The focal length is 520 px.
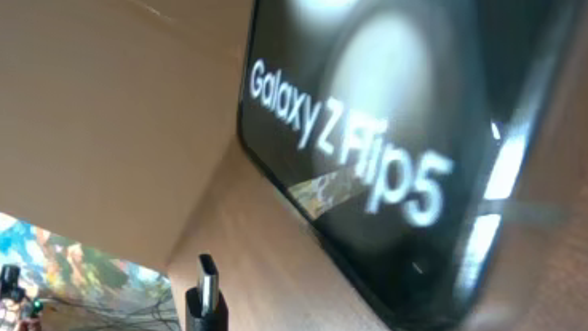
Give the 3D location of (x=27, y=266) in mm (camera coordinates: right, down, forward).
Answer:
(-1243, 470, 2260)

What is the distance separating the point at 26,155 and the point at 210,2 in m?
0.376

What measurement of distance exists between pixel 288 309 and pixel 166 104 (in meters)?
0.426

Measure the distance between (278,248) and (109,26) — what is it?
42.6cm

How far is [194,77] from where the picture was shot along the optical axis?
0.817 metres

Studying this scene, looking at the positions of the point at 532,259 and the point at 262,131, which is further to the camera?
the point at 532,259

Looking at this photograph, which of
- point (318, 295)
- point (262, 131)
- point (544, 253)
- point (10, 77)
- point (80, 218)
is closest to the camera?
point (262, 131)

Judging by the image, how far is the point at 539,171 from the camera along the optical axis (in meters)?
0.362

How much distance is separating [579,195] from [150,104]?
24.81 inches

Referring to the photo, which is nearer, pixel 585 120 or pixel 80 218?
pixel 585 120

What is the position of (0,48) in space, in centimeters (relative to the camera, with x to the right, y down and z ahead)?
(-43.0, -17.3, 71.5)

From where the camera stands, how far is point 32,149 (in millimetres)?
777

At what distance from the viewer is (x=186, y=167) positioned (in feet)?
2.824

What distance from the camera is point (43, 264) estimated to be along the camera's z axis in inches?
89.93

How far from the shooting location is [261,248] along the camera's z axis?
2.067 ft

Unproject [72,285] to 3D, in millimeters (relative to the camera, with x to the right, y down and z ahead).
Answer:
(-1063, 577, 2353)

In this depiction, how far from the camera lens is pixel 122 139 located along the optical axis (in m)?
0.813

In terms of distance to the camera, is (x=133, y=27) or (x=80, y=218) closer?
(x=133, y=27)

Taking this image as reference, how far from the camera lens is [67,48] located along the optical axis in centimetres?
74.4

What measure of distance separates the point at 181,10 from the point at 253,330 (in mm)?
484

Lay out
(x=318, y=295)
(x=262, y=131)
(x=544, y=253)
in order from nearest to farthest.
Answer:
1. (x=262, y=131)
2. (x=544, y=253)
3. (x=318, y=295)

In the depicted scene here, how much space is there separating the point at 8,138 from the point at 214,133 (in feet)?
1.077

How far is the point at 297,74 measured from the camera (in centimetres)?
8.0
